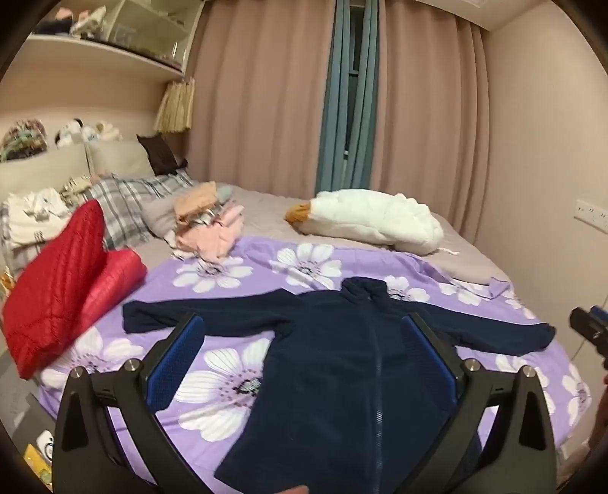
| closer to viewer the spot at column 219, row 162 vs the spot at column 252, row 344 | The spot at column 252, row 344. |
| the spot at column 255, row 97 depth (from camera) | 1340 mm. |
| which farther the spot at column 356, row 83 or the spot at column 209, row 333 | The spot at column 356, row 83. |
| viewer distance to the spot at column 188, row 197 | 788 mm. |
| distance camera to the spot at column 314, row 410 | 279 mm. |
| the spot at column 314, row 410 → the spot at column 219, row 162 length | 1634 mm. |
